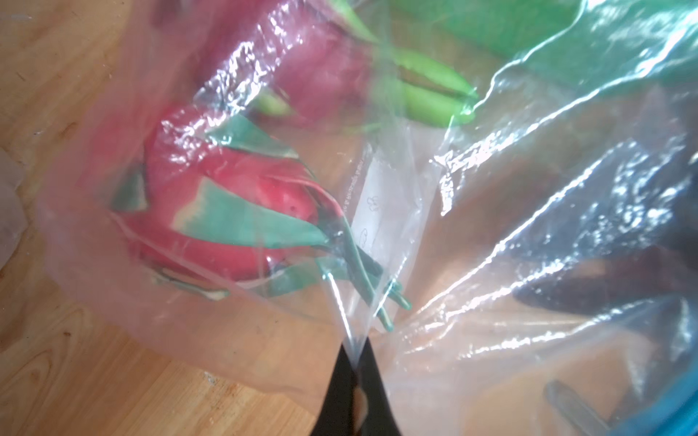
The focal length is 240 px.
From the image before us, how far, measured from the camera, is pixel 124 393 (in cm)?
18.5

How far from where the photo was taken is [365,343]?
0.289 feet

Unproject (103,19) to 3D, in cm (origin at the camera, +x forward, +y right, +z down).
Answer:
(19.2, -19.8, -14.2)

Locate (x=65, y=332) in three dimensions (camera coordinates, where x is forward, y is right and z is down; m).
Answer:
(0.184, -0.217, 0.086)

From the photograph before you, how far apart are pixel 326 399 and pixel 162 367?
0.19m

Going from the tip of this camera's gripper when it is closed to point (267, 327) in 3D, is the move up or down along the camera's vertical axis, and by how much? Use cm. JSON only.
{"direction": "down", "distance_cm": 3.5}

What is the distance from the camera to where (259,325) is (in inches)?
7.48

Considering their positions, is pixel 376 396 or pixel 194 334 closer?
pixel 376 396

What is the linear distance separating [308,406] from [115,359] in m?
0.15

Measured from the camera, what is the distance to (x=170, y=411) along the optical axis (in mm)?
186

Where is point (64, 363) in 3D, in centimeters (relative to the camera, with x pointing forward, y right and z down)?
(18.3, -21.7, 10.8)

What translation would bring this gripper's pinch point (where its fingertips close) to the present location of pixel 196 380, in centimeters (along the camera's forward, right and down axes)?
(9.2, -12.1, 7.1)

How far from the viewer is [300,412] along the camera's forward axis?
0.622 ft

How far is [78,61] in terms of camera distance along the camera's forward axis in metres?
0.19

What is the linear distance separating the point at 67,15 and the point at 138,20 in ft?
0.18

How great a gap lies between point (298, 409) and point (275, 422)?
0.066 ft

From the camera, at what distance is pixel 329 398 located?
66mm

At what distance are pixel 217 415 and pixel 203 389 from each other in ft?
0.07

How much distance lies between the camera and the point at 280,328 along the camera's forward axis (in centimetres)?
19.1

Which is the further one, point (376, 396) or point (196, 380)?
point (196, 380)

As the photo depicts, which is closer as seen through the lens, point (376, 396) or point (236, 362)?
point (376, 396)

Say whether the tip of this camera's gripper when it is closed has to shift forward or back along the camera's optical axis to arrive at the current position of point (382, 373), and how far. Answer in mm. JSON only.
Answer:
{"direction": "forward", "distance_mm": 92}

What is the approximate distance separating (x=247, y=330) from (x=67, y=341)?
0.13 metres

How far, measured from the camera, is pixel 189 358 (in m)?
0.19

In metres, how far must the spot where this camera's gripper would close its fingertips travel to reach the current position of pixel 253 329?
0.13
